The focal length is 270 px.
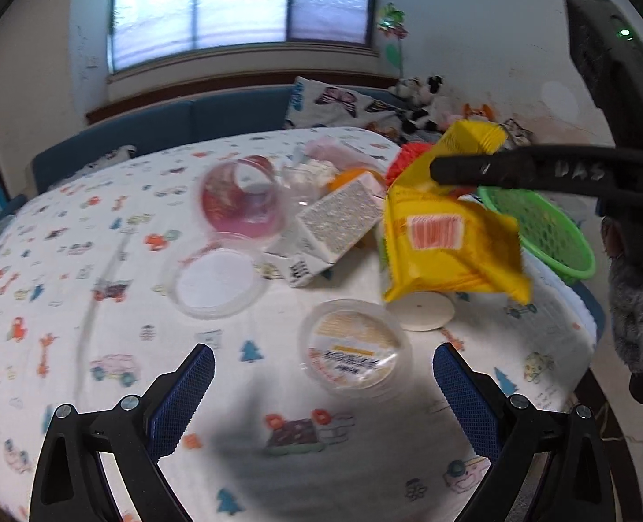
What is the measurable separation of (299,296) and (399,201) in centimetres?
11.4

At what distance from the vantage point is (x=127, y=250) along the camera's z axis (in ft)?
0.84

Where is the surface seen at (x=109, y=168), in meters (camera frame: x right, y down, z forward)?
(-0.494, -0.221, 0.464)

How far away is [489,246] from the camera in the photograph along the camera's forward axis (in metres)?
0.13

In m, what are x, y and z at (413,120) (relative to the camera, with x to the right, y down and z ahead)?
(0.489, -0.751, 1.254)

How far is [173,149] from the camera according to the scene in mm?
516

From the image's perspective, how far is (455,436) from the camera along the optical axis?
0.13 m

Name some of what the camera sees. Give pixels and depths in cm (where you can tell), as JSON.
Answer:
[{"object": "round clear lid", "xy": [214, 283]}, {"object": "white paper cup", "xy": [423, 309], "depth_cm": 21.4}, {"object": "clear plastic lid", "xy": [355, 348]}, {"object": "white carton", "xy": [340, 225], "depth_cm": 19.5}]

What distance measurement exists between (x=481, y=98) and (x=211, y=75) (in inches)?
64.24

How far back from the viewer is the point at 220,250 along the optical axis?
10.23 inches

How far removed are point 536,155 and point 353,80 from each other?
1747 mm

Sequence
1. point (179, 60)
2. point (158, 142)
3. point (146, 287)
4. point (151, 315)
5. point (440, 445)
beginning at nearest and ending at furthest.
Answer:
point (440, 445) → point (151, 315) → point (146, 287) → point (158, 142) → point (179, 60)

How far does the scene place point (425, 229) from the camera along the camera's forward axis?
0.466 ft

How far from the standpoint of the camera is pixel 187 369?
3.31 inches

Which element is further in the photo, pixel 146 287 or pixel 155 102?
pixel 155 102

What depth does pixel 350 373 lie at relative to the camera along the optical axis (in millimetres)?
172

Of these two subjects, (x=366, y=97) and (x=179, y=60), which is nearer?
(x=366, y=97)

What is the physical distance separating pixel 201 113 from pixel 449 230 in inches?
51.95
